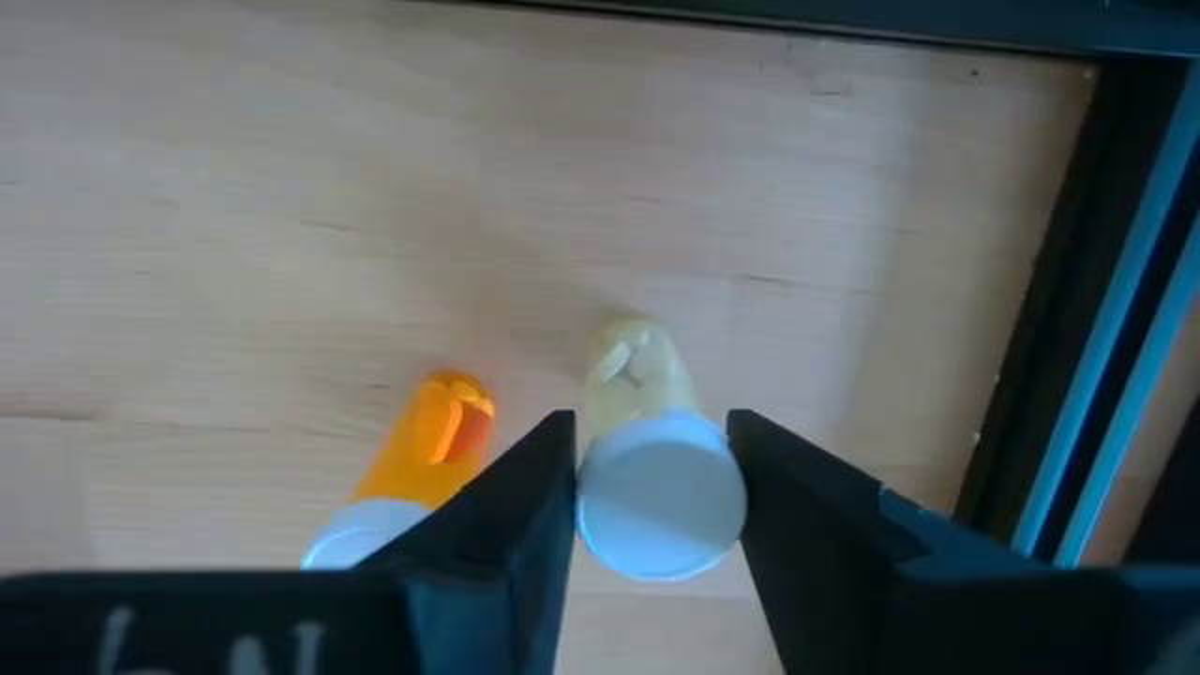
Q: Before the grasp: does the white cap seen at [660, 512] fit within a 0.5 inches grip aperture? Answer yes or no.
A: no
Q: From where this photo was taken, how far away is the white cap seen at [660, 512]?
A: 3.5 inches
